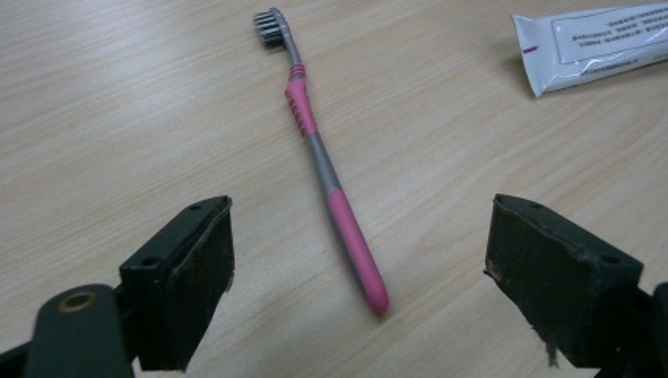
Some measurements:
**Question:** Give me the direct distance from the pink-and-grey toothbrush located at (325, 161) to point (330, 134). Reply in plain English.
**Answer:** Point (330, 134) lies at a distance from the pink-and-grey toothbrush located at (325, 161) of about 0.023 m.

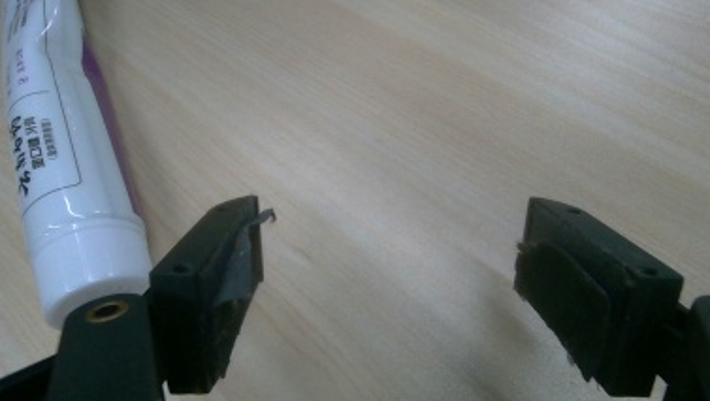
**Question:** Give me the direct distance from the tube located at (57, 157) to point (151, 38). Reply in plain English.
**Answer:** Point (151, 38) lies at a distance from the tube located at (57, 157) of about 0.091 m.

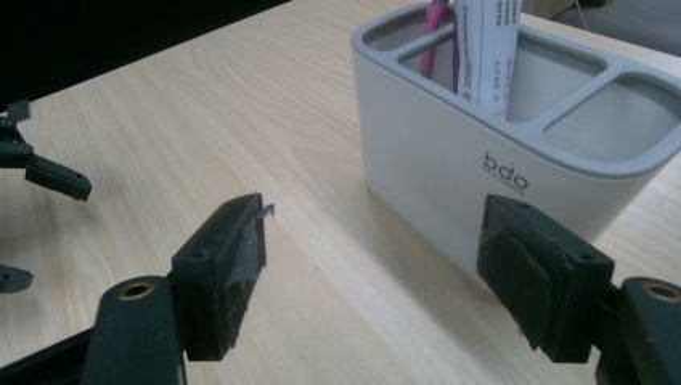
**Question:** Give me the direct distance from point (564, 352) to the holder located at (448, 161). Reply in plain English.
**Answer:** The holder located at (448, 161) lies at a distance from point (564, 352) of about 0.101 m.

